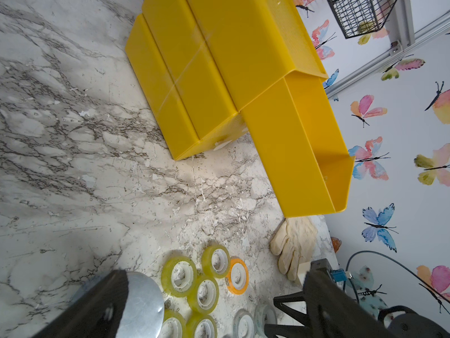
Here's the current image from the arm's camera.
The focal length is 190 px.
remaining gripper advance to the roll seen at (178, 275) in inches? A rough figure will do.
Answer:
4 in
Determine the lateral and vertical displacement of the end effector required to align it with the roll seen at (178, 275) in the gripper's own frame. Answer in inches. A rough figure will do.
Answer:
2 in left, 6 in down
